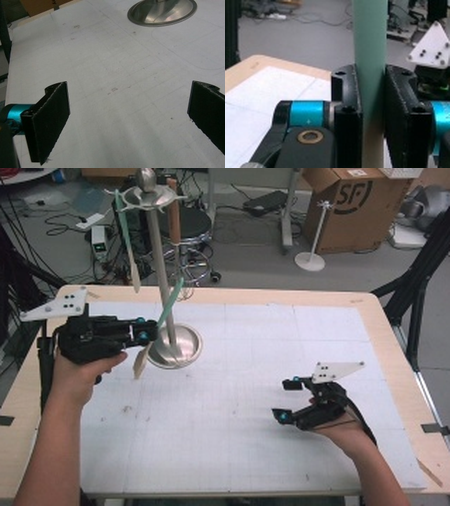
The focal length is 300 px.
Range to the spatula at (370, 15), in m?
Approximately 0.09 metres

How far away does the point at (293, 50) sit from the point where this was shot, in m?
Approximately 2.60 metres

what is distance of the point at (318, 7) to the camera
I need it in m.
Approximately 4.19 metres

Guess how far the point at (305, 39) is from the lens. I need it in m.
Approximately 2.89 metres

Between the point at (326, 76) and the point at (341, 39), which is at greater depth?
The point at (341, 39)

